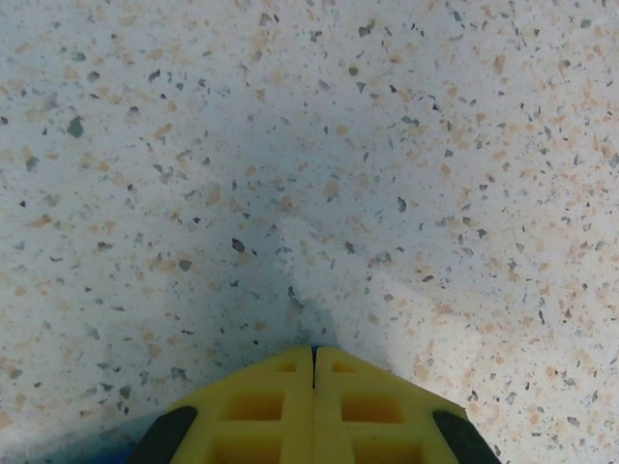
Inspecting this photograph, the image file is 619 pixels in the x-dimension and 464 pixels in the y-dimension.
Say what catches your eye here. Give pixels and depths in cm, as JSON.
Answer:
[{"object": "speckled table", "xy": [387, 145], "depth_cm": 10.0}]

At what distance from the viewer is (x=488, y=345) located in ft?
0.355

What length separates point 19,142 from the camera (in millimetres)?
81

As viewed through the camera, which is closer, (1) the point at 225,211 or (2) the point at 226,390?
(2) the point at 226,390

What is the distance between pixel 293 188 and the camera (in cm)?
9.5

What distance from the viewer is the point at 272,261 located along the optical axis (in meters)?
0.094

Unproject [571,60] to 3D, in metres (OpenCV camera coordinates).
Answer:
(0.079, -0.052, 0.113)

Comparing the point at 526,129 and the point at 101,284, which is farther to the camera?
the point at 526,129

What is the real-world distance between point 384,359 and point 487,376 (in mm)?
33

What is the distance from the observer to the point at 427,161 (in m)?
0.103

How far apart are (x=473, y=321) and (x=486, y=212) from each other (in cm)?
3.1

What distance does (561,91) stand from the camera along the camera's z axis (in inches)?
4.43

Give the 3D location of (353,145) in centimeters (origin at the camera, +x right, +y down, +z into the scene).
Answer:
(1.1, -2.2, 9.8)

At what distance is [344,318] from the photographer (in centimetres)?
9.8

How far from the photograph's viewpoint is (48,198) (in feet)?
0.271

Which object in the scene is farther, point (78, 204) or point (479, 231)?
point (479, 231)

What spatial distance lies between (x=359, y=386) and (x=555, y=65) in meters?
0.110

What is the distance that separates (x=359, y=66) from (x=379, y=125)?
0.053ft
